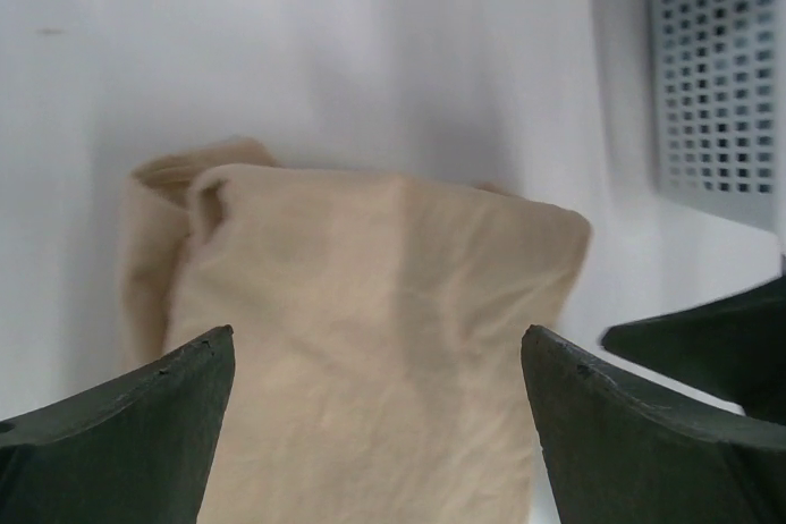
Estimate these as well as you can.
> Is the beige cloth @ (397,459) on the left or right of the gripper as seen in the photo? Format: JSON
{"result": "right"}
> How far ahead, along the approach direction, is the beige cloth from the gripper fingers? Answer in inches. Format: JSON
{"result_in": 0.6}
